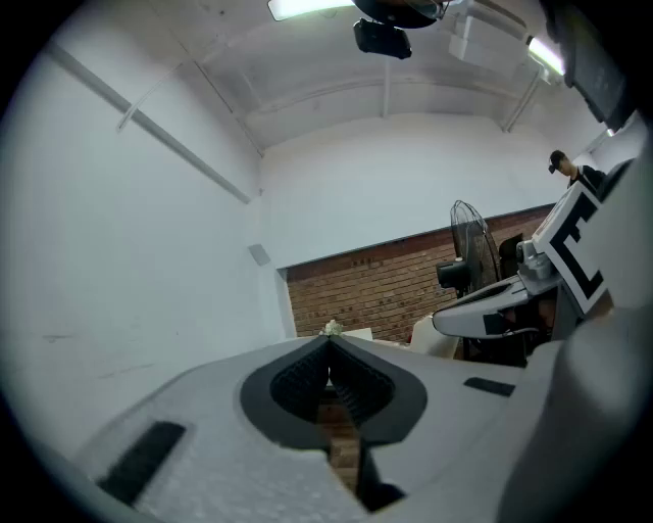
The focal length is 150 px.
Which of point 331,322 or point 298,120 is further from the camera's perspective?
point 298,120

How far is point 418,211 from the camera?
4.221 ft

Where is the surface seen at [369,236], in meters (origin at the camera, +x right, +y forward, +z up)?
(0.385, 1.339, 0.216)

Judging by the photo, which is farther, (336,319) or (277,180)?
(277,180)

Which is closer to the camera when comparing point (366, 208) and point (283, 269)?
point (366, 208)

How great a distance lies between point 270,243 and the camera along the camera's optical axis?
147.2cm

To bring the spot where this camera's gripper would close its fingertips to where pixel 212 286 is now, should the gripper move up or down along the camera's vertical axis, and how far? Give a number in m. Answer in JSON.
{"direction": "down", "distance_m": 0.115}

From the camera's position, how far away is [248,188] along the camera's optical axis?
138.7 centimetres

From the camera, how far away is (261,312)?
1.296m

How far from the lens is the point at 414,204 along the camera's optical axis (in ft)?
4.269

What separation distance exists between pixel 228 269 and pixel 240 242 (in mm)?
303

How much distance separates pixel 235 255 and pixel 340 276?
3.142 ft

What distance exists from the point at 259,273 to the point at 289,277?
1.018 feet

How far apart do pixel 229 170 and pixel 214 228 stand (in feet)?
1.946

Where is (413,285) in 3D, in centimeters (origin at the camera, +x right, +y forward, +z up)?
(81.8, 132.9, -23.5)

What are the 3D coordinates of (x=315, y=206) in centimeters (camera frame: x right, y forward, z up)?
(-10.9, 147.4, 53.3)

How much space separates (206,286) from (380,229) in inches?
55.44

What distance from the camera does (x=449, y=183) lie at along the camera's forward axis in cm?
125.9

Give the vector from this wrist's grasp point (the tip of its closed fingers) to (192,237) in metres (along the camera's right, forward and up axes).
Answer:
(-0.847, 0.667, 0.198)

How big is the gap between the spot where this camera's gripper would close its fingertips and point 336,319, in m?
1.413

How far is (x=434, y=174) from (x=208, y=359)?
2414 millimetres

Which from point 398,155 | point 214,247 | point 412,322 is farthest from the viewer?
point 398,155

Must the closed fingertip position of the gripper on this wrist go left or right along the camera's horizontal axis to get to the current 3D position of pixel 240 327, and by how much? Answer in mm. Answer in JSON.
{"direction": "left", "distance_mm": 642}

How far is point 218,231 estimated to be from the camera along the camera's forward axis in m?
1.017

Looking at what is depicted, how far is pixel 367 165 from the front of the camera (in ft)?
4.720

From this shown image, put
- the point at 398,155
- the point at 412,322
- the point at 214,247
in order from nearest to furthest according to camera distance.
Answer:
the point at 214,247, the point at 412,322, the point at 398,155

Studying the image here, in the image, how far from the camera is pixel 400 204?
1.324 metres
